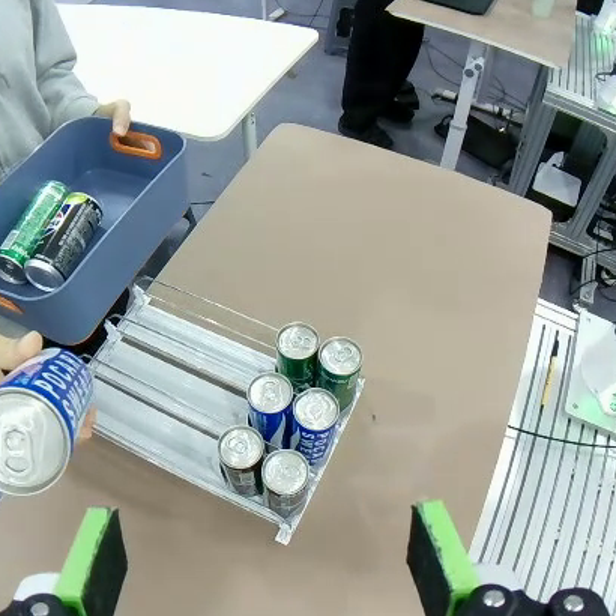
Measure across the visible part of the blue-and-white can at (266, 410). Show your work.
Physical size ≈ 4.5 cm
Opposite edges: (250, 410), (290, 410)
Size in pixels = 290 - 250 = 40 px
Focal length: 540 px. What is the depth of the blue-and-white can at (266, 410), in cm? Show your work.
Depth = focal length × physical size / size in pixels = 540 × 4.5 / 40 = 60.8 cm
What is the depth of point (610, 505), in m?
0.78
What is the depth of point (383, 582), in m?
0.62
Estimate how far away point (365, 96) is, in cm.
219.0
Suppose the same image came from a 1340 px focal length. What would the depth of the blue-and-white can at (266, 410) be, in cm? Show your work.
Depth = focal length × physical size / size in pixels = 1340 × 4.5 / 40 = 150.8 cm
